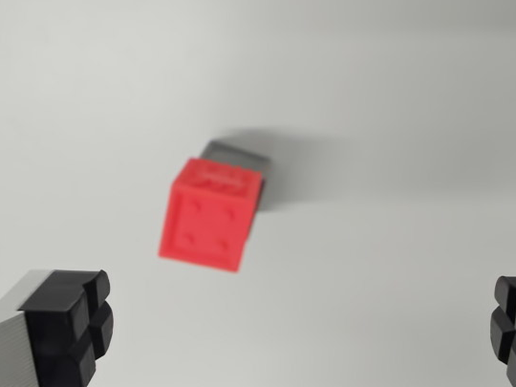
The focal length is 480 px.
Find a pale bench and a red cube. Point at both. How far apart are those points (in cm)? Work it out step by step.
Pale bench: pixel (427, 72), depth ≈ 39.3 cm
Red cube: pixel (209, 214), depth ≈ 31.6 cm
Difference in the image plane ≈ 19.3 cm
Depth difference = 39.3 - 31.6 = 7.7 cm
Total distance = sqrt(difference in the image plane^2 + depth difference^2) = sqrt(19.3^2 + 7.7^2) = 20.8 cm
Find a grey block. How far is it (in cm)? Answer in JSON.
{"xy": [240, 154], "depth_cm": 40.6}
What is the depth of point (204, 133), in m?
0.406
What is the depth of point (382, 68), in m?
0.392
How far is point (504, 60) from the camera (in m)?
0.391
